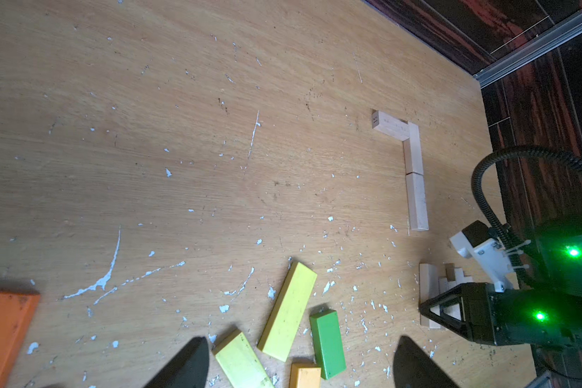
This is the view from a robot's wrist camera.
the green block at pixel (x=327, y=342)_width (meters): 0.033
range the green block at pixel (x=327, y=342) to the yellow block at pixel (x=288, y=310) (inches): 2.4
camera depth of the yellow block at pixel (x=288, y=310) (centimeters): 24.6
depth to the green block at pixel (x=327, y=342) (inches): 10.3
